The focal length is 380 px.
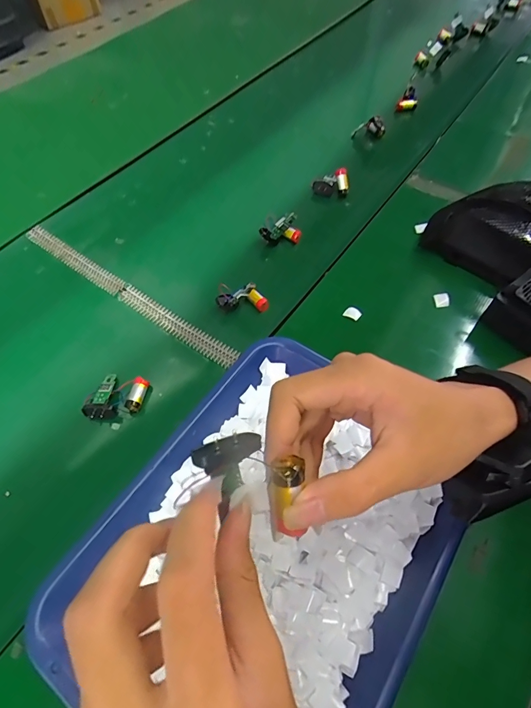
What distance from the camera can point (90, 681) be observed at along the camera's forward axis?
0.11 metres

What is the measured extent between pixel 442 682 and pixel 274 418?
27.9 centimetres

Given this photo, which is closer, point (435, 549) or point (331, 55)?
point (435, 549)

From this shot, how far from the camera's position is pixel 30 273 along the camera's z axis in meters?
0.53

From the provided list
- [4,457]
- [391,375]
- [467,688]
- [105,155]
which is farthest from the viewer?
[105,155]

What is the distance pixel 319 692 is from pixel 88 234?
594mm

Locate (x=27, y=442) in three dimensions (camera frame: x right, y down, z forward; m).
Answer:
(-0.257, 0.095, 0.412)

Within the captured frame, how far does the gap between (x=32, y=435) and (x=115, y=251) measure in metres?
0.27

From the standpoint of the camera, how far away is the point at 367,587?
1.003 feet

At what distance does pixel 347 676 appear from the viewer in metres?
0.28

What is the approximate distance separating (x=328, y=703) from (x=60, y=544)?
0.894ft

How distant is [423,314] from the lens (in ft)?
1.54

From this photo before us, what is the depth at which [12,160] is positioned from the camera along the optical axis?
2.044ft

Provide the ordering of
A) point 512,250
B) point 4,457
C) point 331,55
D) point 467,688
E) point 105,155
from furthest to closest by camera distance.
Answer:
point 331,55 > point 105,155 > point 512,250 > point 4,457 > point 467,688

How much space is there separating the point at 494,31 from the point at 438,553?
1.14m

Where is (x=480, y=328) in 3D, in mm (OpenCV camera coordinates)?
(256, -31, 453)

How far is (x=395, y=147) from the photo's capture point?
2.228ft

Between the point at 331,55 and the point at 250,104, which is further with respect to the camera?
the point at 331,55

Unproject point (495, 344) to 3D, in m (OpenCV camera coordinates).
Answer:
(0.274, -0.011, 0.453)

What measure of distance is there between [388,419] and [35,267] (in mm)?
540

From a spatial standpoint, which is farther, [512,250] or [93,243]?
[93,243]

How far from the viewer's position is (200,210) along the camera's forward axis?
22.53 inches

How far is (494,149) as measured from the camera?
733 mm
